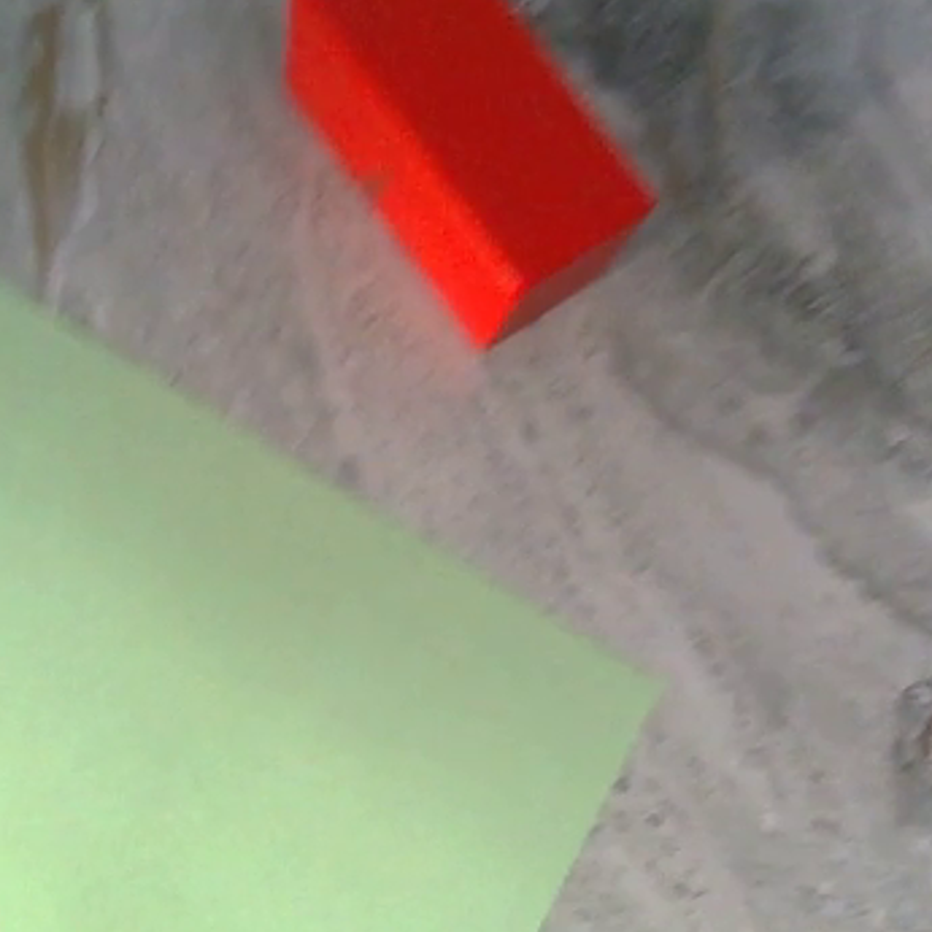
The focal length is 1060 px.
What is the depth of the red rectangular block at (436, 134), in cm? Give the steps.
Real span ≈ 3.8 cm
Opposite edges: (363, 188), (546, 54)
Span in pixels = √((546 − 363)² + (188 − 54)²) = 227 px
Depth = focal length × real span / span in pixels = 1060 × 3.8 / 227 = 17.7 cm
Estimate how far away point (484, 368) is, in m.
0.189
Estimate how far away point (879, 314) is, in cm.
20.9
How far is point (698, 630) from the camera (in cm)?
18.9
